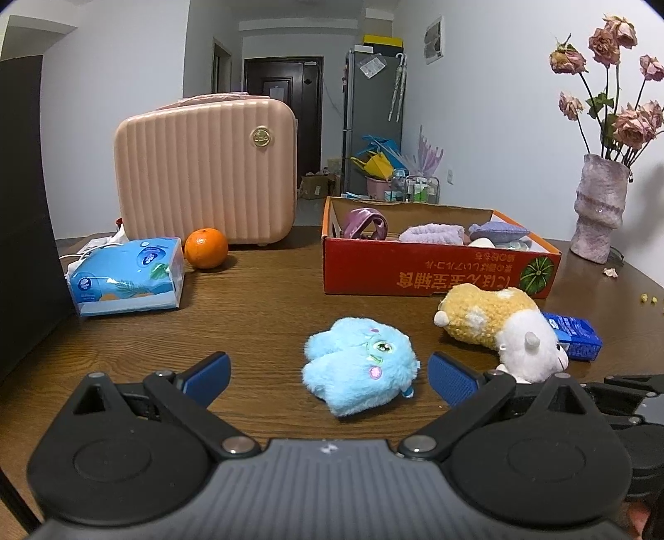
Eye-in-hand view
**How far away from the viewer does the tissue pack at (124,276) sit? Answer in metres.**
I'd say 0.29 metres.

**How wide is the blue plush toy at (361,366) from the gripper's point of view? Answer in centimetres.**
It's about 9 centimetres across.

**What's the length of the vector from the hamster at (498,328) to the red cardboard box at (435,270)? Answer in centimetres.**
Close to 12 centimetres.

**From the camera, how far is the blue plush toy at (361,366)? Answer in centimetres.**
The camera is 21 centimetres from the blue plush toy at (361,366).

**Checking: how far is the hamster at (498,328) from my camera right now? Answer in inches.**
The hamster at (498,328) sits about 10 inches away.

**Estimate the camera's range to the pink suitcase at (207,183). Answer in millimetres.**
Estimated at 428 millimetres.

